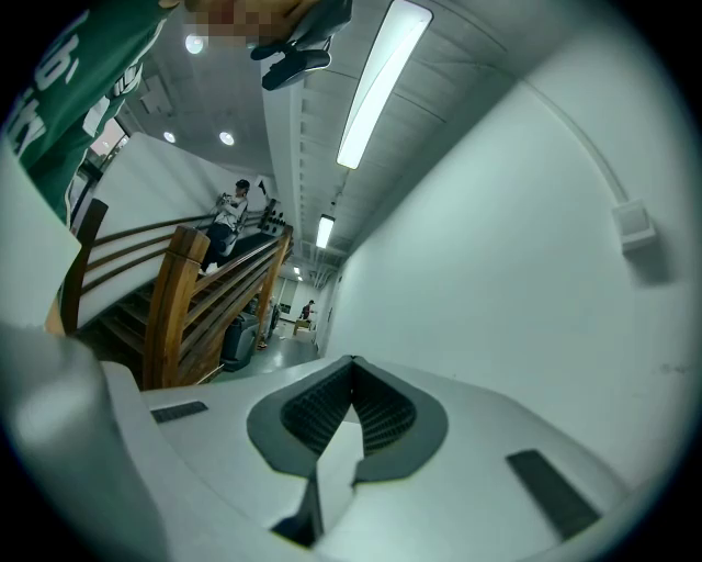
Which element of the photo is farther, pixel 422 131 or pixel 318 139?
pixel 318 139

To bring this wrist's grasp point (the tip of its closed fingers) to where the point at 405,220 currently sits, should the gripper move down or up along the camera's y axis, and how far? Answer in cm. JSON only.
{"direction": "up", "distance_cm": 49.9}

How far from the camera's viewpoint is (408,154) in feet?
4.081

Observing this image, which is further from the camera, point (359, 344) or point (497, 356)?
point (359, 344)

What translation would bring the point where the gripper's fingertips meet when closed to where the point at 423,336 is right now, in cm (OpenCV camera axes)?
(32.1, 20.8, 56.4)

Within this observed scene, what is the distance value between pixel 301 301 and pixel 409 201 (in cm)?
352.1

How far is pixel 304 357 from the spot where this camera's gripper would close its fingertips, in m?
3.405

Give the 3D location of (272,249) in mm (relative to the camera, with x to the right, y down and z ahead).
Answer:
(-1210, -419, 2328)

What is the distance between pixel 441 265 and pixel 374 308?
735 millimetres

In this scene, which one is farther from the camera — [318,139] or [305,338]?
[305,338]

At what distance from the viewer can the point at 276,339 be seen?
133.33 inches

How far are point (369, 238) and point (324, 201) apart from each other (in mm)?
875

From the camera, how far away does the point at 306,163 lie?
1620mm

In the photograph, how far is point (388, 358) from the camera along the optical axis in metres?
0.882

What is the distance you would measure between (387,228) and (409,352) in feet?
3.881

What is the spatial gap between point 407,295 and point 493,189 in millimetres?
661

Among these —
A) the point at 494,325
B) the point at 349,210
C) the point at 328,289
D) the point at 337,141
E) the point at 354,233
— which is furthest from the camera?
the point at 328,289

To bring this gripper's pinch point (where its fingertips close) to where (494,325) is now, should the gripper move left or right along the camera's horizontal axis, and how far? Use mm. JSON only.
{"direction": "right", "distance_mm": 419}

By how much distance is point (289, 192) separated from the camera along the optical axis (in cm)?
190.9

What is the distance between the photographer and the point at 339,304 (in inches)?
110.23

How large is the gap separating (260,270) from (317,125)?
192.3 cm

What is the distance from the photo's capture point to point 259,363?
210.3 centimetres

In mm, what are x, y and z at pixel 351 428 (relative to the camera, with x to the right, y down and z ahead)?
(-4, 480, 414)

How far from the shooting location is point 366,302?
153.9cm

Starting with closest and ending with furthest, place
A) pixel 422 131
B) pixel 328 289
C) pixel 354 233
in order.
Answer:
1. pixel 422 131
2. pixel 354 233
3. pixel 328 289

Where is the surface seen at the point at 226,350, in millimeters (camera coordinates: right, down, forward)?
(-1522, 885, 1606)

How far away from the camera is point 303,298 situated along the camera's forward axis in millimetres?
4041
